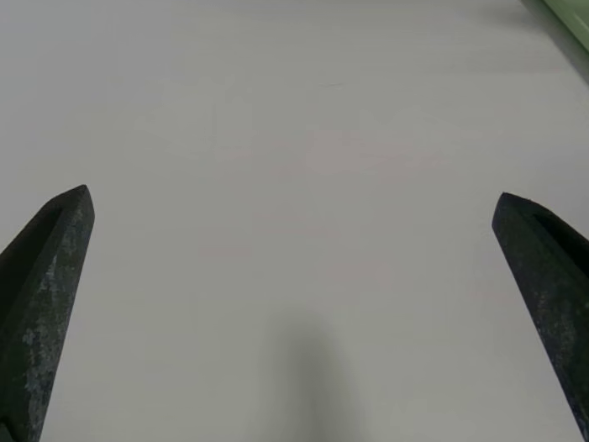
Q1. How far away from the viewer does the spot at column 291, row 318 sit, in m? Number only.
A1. 0.203

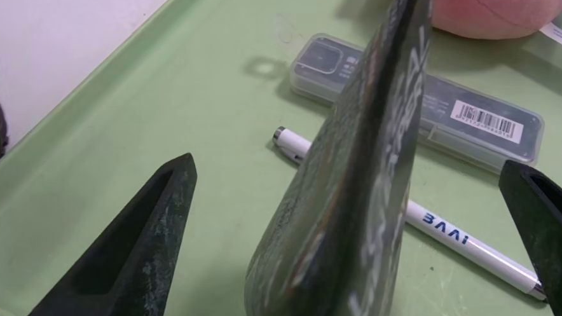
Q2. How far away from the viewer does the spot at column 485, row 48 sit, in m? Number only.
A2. 0.239

